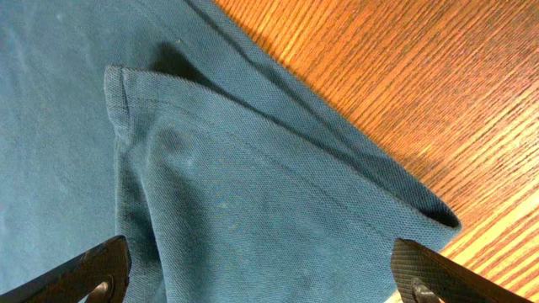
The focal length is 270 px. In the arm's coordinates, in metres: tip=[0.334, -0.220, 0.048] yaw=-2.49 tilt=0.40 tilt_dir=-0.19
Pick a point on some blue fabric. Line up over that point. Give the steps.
Blue fabric: at (264, 204)
Where the gripper would land: (295, 201)
Gap right in the picture ≈ -0.018 m
Gap up in the picture ≈ -0.004 m
Picture right, in the arm's axes = (cos(yaw), sin(yaw)) = (cos(-2.49), sin(-2.49)) = (-0.795, -0.606)
Picture up, in the arm's axes = (-sin(yaw), cos(yaw)) = (0.606, -0.795)
Move = gap right × picture right + gap up × picture up = -0.018 × (-0.795, -0.606) + (-0.004) × (0.606, -0.795) = (0.012, 0.014) m
Goal = tip + move = (0.334, -0.220) + (0.012, 0.014) = (0.346, -0.206) m
Distance to move = √(0.012² + 0.014²) = 0.018 m
Lined up before the move (within 0.02 m)? 0.018 < 0.02, so yes
